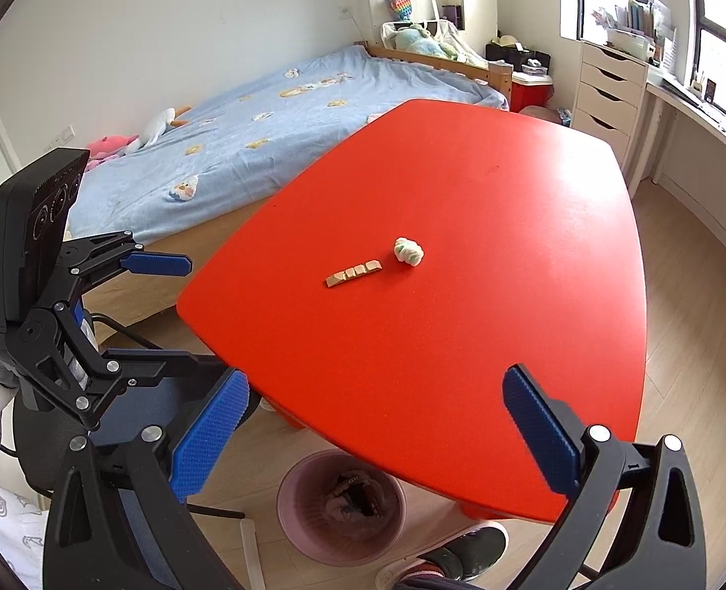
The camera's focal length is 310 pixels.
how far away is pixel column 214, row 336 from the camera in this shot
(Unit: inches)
Approximately 11.7 inches.

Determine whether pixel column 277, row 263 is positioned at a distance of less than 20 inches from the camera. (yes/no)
Yes.

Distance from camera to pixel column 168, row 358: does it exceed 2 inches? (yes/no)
Yes.

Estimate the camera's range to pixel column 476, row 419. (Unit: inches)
Approximately 8.4 inches.

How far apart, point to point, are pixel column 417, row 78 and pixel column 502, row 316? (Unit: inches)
Approximately 42.4 inches.

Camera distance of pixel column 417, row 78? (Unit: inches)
Approximately 36.9 inches.

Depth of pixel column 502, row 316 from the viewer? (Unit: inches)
Approximately 10.4 inches.

